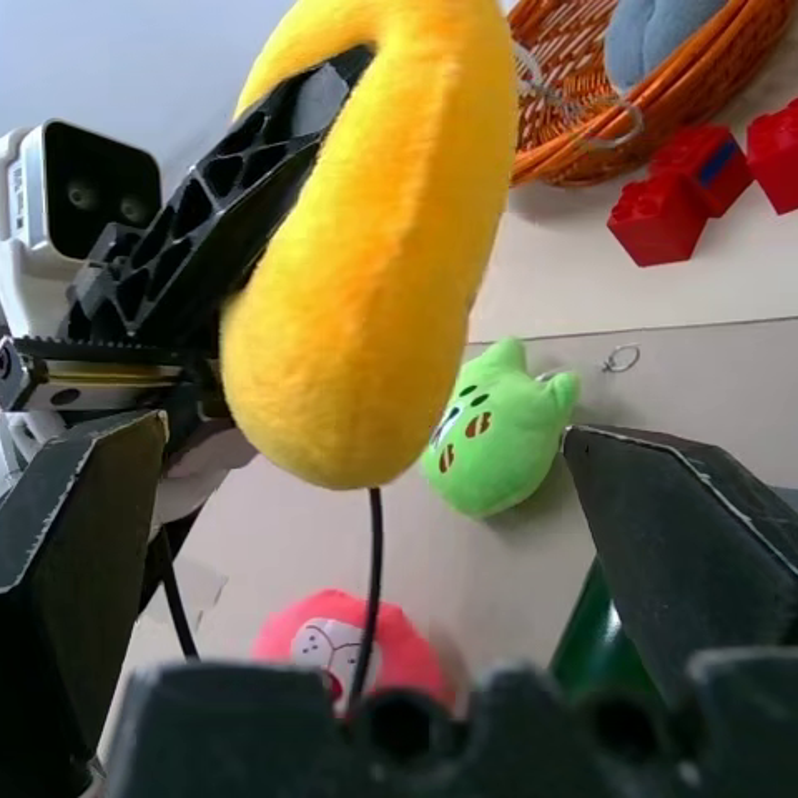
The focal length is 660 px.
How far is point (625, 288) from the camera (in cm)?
37.5
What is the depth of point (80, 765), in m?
0.072
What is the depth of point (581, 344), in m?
0.375
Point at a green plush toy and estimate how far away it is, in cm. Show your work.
Position in the image: (494, 444)
Opposite edges: (462, 513), (526, 372)
Size in the image = sqrt((526 - 462)**2 + (513 - 372)**2) = 155 px
Actual size ~ 7.9 cm
Distance from the camera = focal length * actual size / size in the image = 660 * 7.9 / 155 = 33.6 cm
